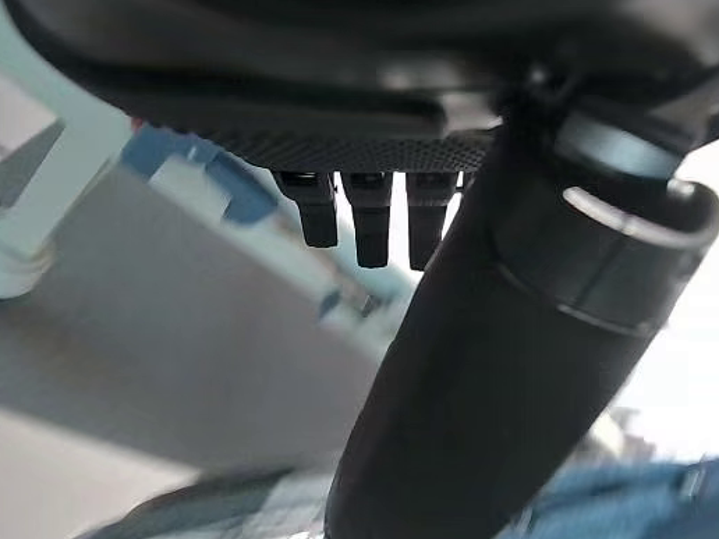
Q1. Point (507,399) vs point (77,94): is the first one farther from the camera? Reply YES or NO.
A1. NO

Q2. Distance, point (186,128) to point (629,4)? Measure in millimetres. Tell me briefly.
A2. Around 60 mm.

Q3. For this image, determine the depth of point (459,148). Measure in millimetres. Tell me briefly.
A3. Close to 73 mm.

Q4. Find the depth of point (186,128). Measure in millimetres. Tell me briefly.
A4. It's roughly 69 mm from the lens.

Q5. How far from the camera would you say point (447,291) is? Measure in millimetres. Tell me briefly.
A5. Point (447,291) sits about 67 mm away.

